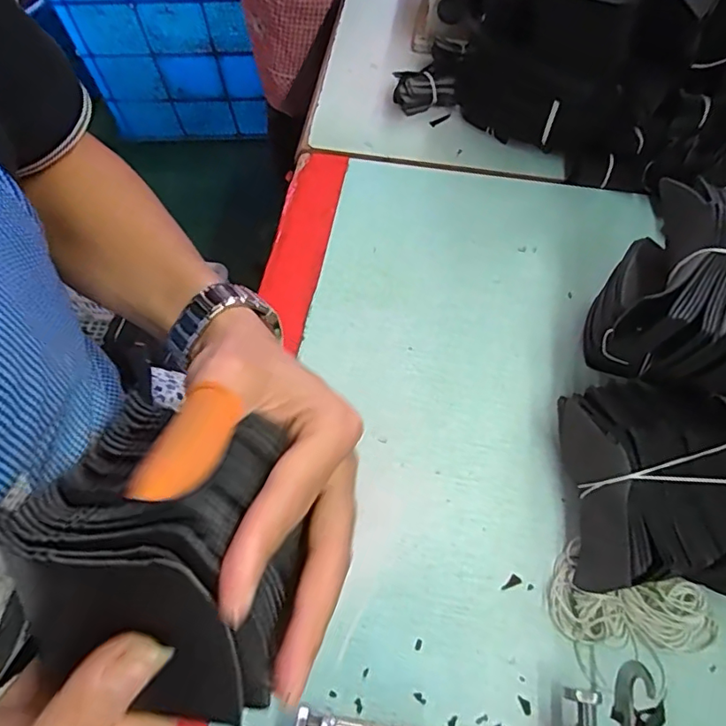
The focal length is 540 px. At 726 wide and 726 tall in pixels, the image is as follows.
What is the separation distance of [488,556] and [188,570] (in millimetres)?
327

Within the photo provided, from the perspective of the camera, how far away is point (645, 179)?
0.60 metres

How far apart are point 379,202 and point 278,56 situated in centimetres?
59.1

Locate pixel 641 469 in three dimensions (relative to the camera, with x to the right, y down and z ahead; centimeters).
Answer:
(20.5, 7.5, 39.9)

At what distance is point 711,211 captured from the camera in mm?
365

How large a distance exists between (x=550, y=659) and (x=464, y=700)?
7.1cm

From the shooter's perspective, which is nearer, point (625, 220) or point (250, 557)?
point (250, 557)

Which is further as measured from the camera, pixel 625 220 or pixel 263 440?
pixel 625 220

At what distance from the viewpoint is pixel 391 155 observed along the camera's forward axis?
2.086 feet

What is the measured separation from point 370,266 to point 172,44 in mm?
1311

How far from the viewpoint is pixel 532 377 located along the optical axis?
0.51m

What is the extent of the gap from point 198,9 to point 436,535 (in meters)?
1.50

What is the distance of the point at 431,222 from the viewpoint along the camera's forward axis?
58.7cm

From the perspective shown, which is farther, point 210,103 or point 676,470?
point 210,103

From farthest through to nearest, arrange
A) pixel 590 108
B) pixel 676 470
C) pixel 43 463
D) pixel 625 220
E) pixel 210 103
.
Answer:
1. pixel 210 103
2. pixel 625 220
3. pixel 590 108
4. pixel 676 470
5. pixel 43 463

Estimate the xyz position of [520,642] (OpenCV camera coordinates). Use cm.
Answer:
(12.0, 20.8, 42.6)

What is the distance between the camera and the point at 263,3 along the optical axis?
3.029ft

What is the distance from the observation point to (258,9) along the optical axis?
0.94m

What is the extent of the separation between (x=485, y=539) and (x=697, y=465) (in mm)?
170

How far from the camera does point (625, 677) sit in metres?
0.38

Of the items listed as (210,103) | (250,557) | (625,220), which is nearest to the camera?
(250,557)

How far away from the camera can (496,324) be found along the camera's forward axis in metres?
0.53

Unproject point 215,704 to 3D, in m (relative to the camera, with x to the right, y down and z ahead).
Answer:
(-0.051, 0.118, 0.202)
